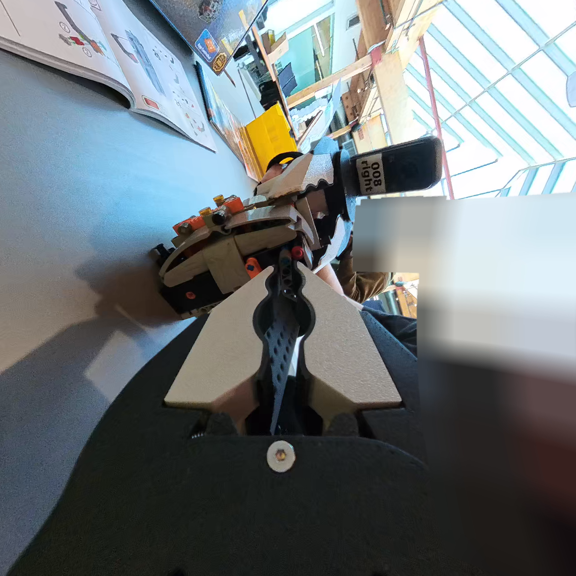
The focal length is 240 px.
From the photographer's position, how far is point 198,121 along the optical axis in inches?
13.67

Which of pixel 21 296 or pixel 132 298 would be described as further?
pixel 132 298

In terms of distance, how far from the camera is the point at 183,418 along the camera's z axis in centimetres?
6.1

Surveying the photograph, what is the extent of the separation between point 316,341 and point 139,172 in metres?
0.21

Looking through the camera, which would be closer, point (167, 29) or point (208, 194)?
point (208, 194)

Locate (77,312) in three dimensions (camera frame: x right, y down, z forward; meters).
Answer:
(-0.107, 0.012, 0.123)

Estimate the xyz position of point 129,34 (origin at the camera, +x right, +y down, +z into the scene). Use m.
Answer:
(-0.152, -0.242, 0.231)

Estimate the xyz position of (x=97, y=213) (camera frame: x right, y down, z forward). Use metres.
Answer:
(-0.119, -0.046, 0.150)

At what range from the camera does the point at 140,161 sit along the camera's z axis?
0.20 meters

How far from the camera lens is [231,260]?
0.517 ft

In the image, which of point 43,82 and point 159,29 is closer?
point 43,82

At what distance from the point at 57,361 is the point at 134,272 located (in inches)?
2.74

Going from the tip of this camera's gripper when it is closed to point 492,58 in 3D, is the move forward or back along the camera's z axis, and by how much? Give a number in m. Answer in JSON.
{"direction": "forward", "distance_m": 4.698}

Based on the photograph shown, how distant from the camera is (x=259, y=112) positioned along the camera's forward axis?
40.38 inches

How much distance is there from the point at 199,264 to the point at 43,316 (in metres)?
0.08

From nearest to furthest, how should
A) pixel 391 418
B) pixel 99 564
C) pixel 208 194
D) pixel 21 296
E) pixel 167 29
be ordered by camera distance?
pixel 99 564, pixel 391 418, pixel 21 296, pixel 208 194, pixel 167 29

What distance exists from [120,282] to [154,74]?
0.820 ft

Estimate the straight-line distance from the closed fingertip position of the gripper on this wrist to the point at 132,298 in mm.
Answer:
102

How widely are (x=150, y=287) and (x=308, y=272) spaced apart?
0.12 m

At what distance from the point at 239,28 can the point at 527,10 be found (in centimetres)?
665.2

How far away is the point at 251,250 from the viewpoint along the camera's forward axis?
0.16 meters

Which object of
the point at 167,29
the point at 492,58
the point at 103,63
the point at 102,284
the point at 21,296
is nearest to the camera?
the point at 21,296

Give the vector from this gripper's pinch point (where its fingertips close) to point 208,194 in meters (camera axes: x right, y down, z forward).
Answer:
(-0.101, -0.104, 0.154)

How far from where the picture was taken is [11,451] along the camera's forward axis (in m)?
0.09

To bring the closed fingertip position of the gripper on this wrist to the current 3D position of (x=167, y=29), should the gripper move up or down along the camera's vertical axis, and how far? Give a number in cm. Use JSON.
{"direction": "up", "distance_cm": 35.7}

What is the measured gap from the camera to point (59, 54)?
14.4cm

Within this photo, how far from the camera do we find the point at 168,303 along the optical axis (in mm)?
184
